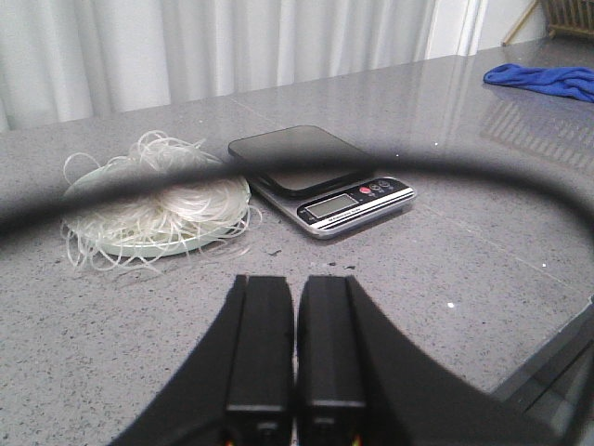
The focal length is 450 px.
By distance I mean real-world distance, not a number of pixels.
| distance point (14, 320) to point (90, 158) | 12 inches |
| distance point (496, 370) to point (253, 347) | 11 inches |
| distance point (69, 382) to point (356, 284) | 11 inches |
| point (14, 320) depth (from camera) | 14 inches |
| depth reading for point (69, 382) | 12 inches |
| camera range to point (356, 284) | 4 inches |
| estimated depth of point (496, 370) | 13 inches |
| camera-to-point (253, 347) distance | 3 inches |
